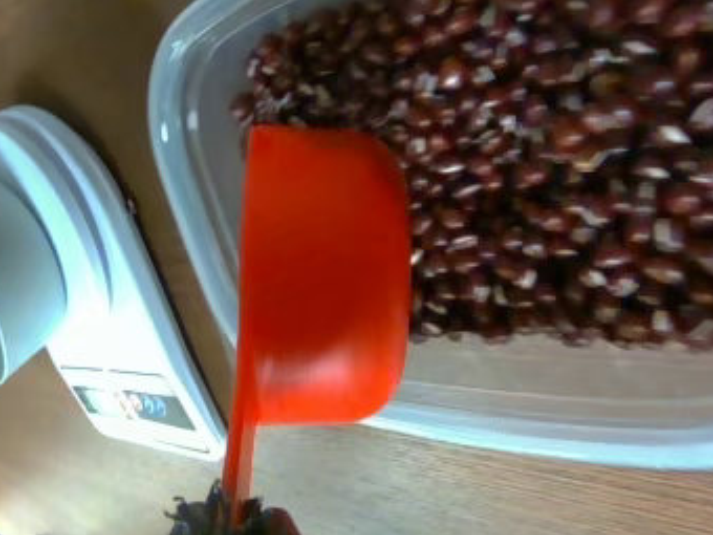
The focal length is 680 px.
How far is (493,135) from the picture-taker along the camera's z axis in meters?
0.164

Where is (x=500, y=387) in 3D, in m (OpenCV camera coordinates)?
(0.033, 0.029, 0.168)

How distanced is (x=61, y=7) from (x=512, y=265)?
268 mm

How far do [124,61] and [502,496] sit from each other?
24.9 cm

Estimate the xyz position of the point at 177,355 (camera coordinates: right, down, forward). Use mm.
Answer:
(-97, 47, 355)

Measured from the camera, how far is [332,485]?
341 millimetres

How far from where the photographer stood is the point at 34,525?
0.771m

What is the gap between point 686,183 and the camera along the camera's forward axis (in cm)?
13.9

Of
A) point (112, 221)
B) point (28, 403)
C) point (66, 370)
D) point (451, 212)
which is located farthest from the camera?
point (28, 403)

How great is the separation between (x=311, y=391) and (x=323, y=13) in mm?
99

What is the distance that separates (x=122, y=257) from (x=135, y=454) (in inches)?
8.38

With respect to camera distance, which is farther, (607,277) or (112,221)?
(112,221)

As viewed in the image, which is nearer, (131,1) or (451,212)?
(451,212)

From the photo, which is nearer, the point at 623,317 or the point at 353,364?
the point at 353,364

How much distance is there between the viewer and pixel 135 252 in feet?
1.115

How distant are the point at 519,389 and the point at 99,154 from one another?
0.885 ft

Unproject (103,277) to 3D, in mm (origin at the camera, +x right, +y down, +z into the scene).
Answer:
(-130, 5, 336)

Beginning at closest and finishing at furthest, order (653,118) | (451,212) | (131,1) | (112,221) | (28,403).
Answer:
(653,118), (451,212), (131,1), (112,221), (28,403)

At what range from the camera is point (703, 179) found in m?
0.135

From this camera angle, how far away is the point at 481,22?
0.512ft

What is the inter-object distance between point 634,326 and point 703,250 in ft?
0.072

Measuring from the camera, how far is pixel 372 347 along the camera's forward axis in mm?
123

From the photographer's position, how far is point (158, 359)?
35.4 cm
